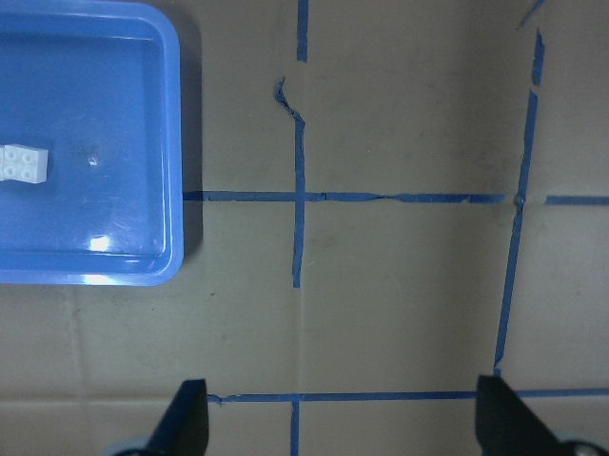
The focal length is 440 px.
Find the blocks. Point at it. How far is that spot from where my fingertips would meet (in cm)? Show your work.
Where the fingertips would meet: pixel (340, 390), depth ≈ 16.0 cm
Blocks: pixel (24, 163), depth ≈ 42.2 cm
Ahead = object depth - fingertip depth = 42.2 - 16.0 = 26.2 cm
Right of the fingertips ≈ -28.7 cm
Down from the fingertips ≈ -11.9 cm
Straight-line distance = sqrt(ahead^2 + right^2 + down^2) = sqrt(26.2^2 + (-28.7)^2 + (-11.9)^2) = 40.6 cm
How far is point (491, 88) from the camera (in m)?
0.449
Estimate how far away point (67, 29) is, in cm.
40.9
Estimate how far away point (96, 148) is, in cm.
44.2
